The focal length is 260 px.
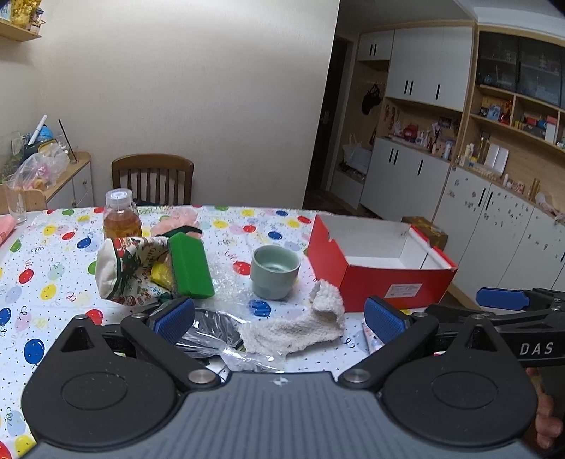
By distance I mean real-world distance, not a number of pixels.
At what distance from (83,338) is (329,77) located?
3.550 meters

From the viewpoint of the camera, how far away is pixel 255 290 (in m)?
0.478

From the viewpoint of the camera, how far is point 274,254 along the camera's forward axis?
1.690 feet

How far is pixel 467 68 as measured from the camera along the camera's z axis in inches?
56.77

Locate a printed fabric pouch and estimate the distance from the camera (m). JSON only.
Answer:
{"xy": [124, 268], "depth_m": 0.322}

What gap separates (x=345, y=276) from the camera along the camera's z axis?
43.1 cm

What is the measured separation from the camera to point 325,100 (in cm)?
304.0

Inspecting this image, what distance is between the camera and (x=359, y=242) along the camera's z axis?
0.655 meters

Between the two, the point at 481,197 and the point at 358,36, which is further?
the point at 358,36

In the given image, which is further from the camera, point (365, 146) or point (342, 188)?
point (342, 188)

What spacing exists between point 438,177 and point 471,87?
887mm

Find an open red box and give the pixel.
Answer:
(381, 261)

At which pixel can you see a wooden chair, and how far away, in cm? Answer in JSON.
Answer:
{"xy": [154, 178], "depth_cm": 128.6}

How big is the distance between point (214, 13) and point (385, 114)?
2157mm

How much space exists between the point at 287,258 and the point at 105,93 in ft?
4.110

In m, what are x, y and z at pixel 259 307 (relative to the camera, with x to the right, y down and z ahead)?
(-0.036, 0.126, 0.455)

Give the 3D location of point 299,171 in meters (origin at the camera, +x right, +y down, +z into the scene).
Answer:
(0.121, -0.399, 1.618)

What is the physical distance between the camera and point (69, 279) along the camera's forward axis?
0.403m

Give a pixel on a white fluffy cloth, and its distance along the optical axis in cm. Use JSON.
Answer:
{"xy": [300, 327], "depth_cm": 39.2}

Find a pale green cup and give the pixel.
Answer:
[275, 272]

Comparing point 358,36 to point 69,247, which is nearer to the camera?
point 69,247

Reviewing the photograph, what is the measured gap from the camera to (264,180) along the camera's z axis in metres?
1.560

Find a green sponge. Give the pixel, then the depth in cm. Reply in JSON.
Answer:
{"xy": [191, 265], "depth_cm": 41.6}
